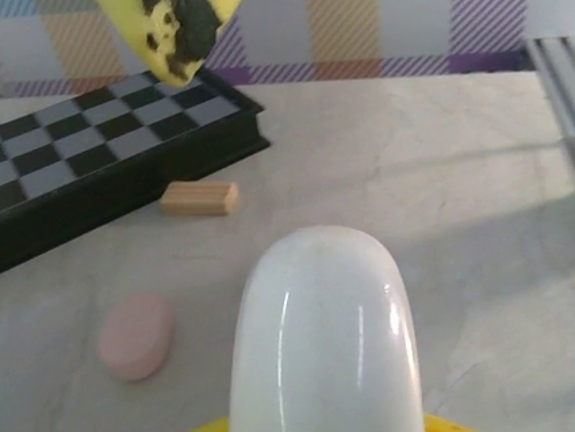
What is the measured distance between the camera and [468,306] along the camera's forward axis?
34.6cm

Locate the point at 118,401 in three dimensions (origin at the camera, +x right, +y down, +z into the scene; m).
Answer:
(-0.106, 0.116, 0.335)

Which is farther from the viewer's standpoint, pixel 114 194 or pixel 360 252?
pixel 114 194

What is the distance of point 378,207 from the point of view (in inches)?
17.29

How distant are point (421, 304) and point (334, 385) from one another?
1.040 feet

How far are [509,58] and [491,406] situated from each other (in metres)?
0.507

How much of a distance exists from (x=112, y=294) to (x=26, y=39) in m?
0.506

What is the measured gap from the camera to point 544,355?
1.012 feet

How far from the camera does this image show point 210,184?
47.3 cm

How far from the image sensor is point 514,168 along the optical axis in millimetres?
452

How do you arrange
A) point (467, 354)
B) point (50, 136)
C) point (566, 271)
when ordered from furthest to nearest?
point (50, 136)
point (566, 271)
point (467, 354)

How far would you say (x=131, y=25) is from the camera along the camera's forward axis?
87mm

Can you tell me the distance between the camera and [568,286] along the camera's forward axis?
34.5 cm

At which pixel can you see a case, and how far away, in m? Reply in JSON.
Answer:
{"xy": [325, 390], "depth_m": 0.053}

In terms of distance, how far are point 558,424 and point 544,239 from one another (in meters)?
0.152

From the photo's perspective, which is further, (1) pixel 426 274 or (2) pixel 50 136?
(2) pixel 50 136

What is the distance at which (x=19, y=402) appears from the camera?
1.136ft

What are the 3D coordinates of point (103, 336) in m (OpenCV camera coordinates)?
(-0.118, 0.078, 0.347)
